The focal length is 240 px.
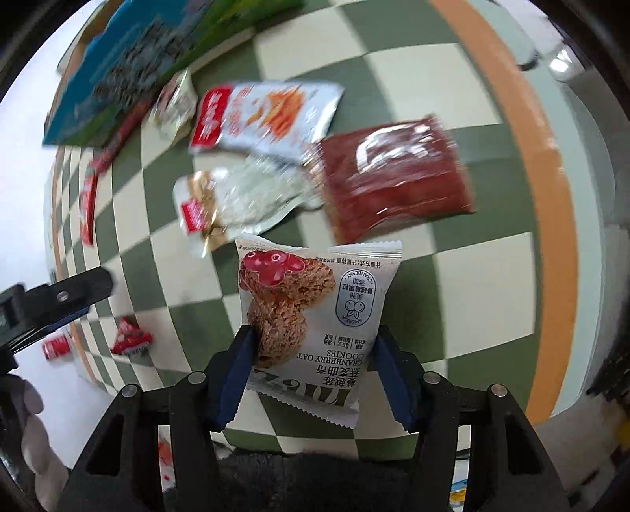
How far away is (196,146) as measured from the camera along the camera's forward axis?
0.579 feet

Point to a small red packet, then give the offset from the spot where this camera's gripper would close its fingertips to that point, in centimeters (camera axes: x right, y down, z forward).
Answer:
(130, 338), offset (-21.4, 4.6, 8.5)

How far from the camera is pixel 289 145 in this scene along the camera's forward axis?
155 millimetres

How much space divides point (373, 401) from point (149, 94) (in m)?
0.39

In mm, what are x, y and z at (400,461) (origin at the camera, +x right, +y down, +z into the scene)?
(85, 191, 170)

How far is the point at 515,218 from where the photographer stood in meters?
0.12

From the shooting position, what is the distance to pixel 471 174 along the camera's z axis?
4.97 inches

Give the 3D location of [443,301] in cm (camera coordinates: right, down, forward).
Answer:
(8.8, 2.3, 14.6)

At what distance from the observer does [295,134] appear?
0.498 feet

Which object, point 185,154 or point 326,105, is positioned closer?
point 326,105

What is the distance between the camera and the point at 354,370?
11.4 centimetres

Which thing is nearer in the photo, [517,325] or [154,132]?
[517,325]

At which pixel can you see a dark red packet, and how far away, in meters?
(394, 177), 0.140 meters

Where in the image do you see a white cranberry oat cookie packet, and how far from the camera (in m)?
[315, 310], 0.112 m

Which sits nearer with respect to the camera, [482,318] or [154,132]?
[482,318]

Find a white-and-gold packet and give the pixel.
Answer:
(236, 201)

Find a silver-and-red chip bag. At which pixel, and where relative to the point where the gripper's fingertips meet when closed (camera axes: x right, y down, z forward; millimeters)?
[264, 116], offset (-39, -151, 26)

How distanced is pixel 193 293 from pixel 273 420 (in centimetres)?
14.9

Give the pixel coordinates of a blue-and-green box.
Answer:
[130, 67]

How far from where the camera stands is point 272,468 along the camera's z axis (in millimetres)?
168

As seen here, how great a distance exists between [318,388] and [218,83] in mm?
254

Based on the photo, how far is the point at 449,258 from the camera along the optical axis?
0.14 metres

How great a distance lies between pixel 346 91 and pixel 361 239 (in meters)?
0.11
